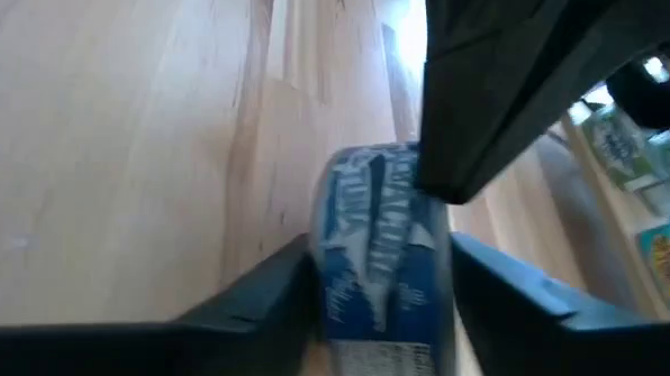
The real-world distance between the surface at (68, 90) and the surface at (553, 8) is approximately 14 cm.
In camera coordinates, the surface at (210, 277) has a depth of 12 cm.
The distance from the surface at (210, 277) to the surface at (317, 159) is 8 cm.
